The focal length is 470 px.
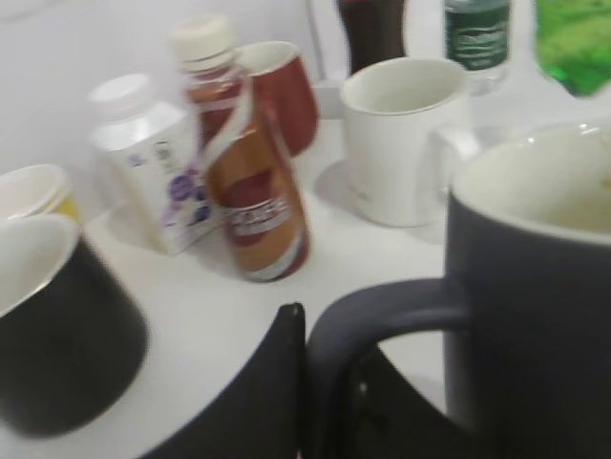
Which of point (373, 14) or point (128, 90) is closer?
point (128, 90)

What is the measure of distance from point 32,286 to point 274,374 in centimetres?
25.1

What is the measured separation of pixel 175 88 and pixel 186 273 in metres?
0.20

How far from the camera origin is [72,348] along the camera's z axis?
0.24 m

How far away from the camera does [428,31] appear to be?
616mm

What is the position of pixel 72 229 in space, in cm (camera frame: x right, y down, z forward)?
(-12.4, 0.9, 25.2)

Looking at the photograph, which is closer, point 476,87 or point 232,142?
point 232,142

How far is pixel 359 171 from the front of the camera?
0.32m

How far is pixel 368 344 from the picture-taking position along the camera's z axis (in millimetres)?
81

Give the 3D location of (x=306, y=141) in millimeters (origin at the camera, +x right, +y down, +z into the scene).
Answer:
(1, -67, 436)

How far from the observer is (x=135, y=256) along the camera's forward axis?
36.6cm

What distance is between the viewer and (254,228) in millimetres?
281

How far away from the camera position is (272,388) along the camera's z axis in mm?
80

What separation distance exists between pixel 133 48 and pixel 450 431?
1.363 ft

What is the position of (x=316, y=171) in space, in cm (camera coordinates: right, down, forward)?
(0.9, -3.6, 40.5)

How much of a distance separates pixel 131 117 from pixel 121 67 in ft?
0.40

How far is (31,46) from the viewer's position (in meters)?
0.35

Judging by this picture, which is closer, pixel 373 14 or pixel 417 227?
pixel 417 227

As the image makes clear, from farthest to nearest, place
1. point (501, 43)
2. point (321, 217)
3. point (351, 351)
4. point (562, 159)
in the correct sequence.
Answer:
point (501, 43), point (321, 217), point (562, 159), point (351, 351)

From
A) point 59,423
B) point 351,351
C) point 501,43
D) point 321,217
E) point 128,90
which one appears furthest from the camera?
point 501,43

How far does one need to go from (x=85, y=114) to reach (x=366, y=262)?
267 millimetres

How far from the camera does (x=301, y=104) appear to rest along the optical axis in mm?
420

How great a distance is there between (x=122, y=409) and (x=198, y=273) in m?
0.10
